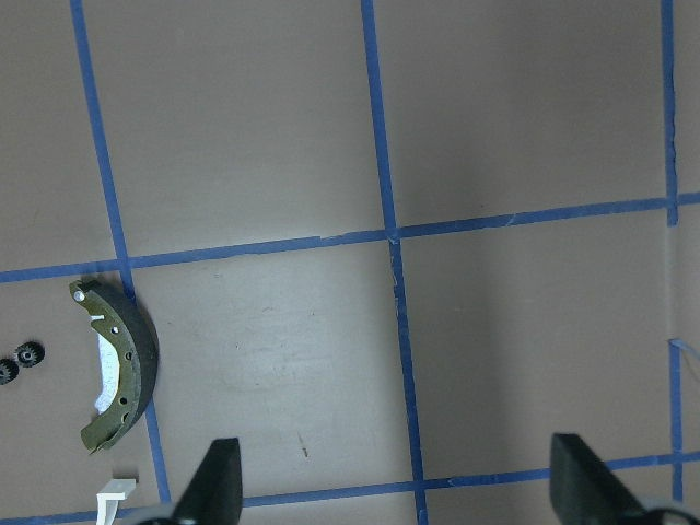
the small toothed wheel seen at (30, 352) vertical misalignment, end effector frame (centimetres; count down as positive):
6
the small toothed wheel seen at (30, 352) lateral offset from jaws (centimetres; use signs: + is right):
-31
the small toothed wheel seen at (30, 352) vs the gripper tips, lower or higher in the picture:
higher
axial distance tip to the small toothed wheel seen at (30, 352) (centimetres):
29
